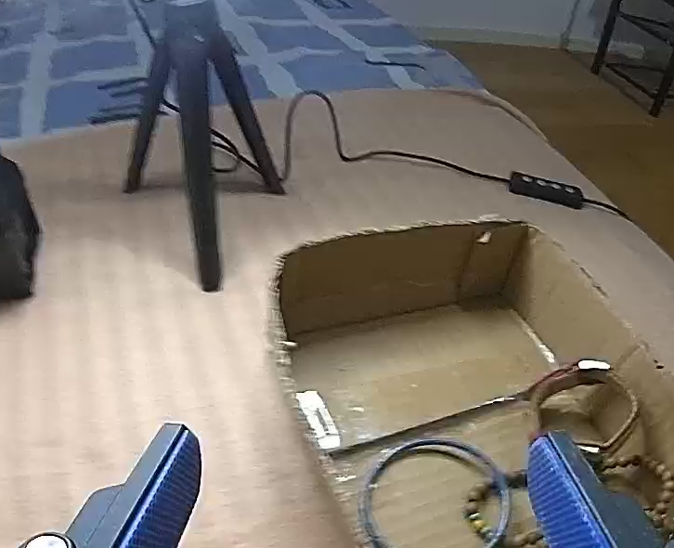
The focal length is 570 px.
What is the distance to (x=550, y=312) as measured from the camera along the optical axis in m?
0.325

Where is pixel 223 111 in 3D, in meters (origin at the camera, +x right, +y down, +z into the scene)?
(-0.113, -0.160, 0.543)

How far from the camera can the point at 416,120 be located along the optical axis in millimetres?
566

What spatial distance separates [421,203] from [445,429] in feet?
0.706

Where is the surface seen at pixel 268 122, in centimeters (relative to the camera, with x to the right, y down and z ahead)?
(-6.5, -14.4, 52.9)

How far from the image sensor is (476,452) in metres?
0.269

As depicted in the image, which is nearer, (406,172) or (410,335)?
(410,335)

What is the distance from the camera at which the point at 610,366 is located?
28.3cm

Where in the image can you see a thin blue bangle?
(436,506)

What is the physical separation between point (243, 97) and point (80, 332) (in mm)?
187

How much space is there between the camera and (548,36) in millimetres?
1916

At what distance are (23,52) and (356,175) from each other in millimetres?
545

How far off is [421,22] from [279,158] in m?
1.473

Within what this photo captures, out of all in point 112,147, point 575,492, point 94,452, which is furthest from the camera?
point 112,147

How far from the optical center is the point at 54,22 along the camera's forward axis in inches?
30.58

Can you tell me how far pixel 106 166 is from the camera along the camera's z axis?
450mm

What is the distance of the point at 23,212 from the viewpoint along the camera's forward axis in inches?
12.94

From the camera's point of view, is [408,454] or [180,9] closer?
[408,454]
